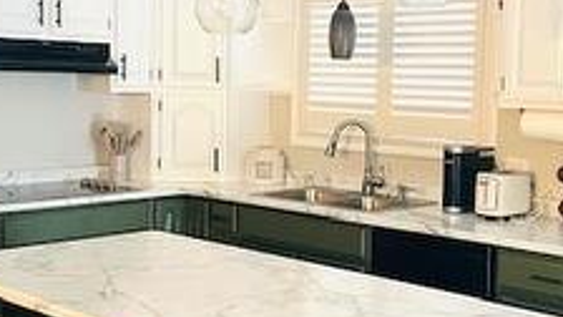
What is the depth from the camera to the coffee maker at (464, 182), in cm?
410.9
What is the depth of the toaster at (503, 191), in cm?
388.4
